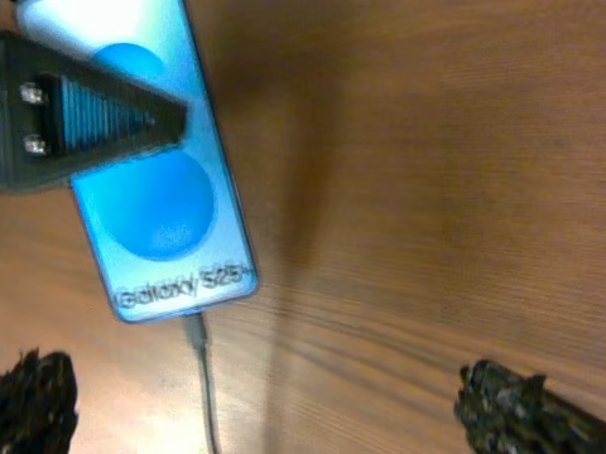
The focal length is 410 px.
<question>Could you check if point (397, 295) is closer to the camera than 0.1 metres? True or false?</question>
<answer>False</answer>
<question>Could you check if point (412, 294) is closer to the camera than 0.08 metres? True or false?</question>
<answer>False</answer>
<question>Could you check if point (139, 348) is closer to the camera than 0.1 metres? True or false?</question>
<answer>False</answer>
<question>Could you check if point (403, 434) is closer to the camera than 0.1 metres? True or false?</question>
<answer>False</answer>
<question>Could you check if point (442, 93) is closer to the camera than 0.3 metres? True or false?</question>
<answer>True</answer>
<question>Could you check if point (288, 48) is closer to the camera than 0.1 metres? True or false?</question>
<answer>False</answer>
